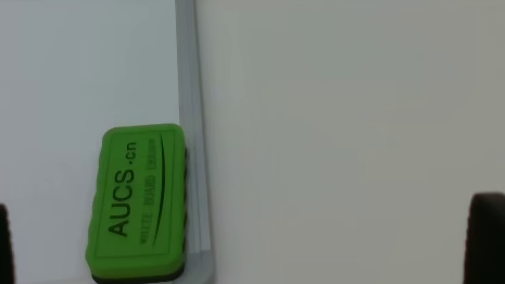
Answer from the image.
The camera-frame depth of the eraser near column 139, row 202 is 41.6 cm.
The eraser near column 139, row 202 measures 5.9 cm across.
